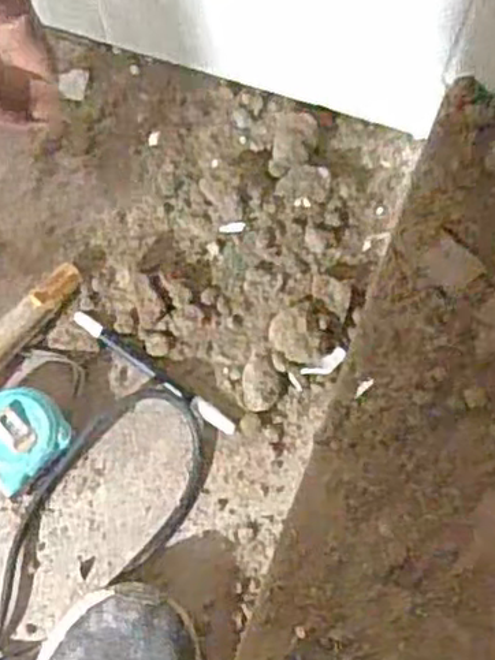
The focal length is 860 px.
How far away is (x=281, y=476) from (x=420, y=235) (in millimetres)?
189

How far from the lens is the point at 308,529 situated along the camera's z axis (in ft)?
1.705

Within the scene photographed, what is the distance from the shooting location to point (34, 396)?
0.598 m

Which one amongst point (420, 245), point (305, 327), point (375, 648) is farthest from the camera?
point (305, 327)

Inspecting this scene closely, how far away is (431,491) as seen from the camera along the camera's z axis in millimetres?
519

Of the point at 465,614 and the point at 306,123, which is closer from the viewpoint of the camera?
the point at 465,614

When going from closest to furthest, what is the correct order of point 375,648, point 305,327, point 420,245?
point 375,648, point 420,245, point 305,327

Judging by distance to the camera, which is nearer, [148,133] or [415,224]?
[415,224]

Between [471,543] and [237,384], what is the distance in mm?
197

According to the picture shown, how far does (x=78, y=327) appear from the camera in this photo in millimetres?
635

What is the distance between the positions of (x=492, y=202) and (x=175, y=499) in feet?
0.938

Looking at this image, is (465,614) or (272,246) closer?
(465,614)

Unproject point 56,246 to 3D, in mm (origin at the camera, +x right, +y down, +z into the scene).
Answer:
(-145, -64, 652)

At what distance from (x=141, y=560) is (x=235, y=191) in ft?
0.901

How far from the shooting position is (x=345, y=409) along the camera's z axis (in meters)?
0.533

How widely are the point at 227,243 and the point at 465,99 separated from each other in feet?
0.599

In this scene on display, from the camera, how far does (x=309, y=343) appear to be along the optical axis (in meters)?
0.611

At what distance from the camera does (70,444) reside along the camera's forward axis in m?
0.613

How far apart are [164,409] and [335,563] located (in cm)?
17.7

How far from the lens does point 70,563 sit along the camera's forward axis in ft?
1.962

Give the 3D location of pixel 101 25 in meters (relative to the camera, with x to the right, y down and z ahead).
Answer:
(-0.109, -0.226, 0.657)

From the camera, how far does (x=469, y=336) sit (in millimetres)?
537

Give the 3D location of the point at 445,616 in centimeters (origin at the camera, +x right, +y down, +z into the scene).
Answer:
(11.5, 16.7, 50.1)
